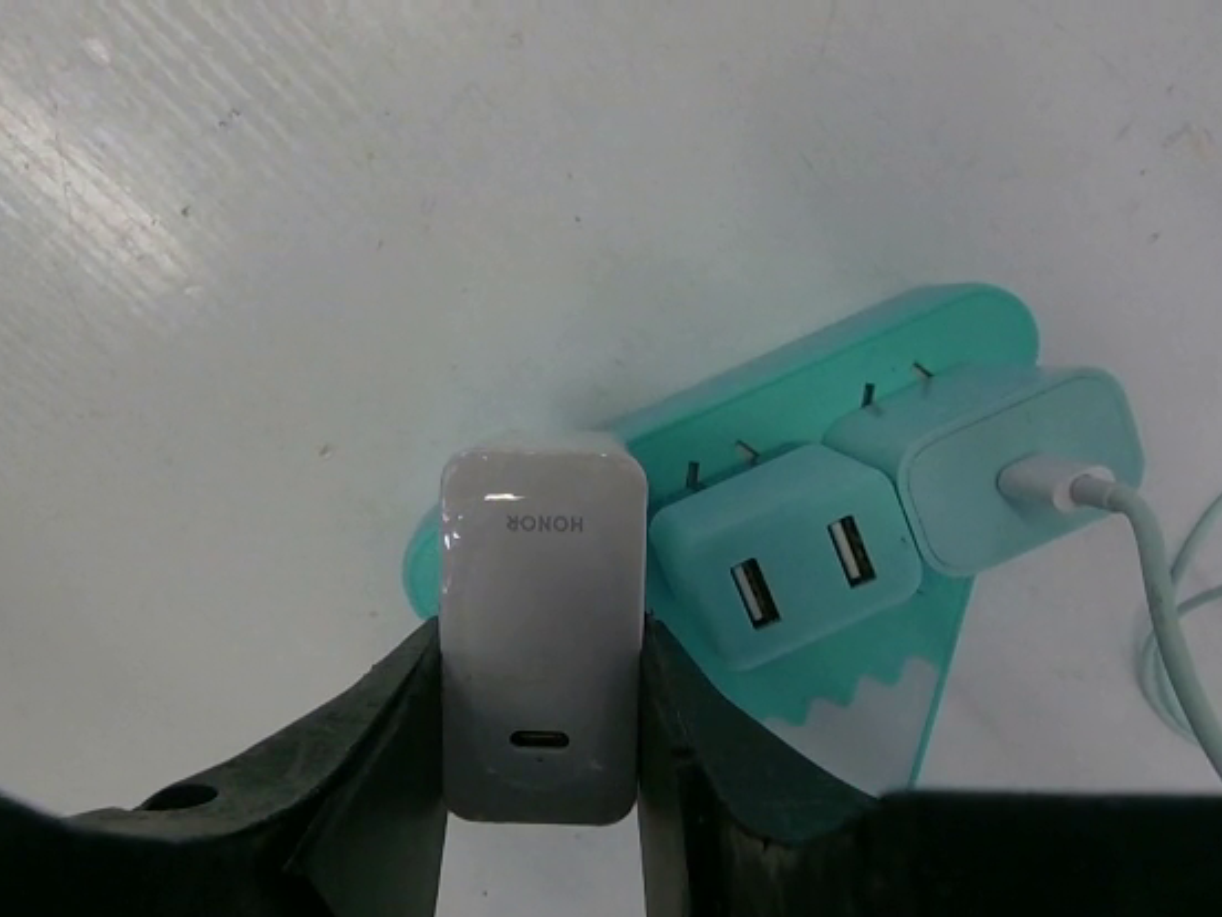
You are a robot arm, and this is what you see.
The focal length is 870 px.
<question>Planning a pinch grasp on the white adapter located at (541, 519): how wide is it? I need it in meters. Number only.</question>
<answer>0.028</answer>
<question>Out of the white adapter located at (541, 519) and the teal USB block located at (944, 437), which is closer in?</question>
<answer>white adapter</answer>
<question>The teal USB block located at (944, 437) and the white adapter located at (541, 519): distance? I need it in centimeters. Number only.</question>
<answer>7.7</answer>
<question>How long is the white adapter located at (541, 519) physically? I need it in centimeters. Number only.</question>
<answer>5.5</answer>
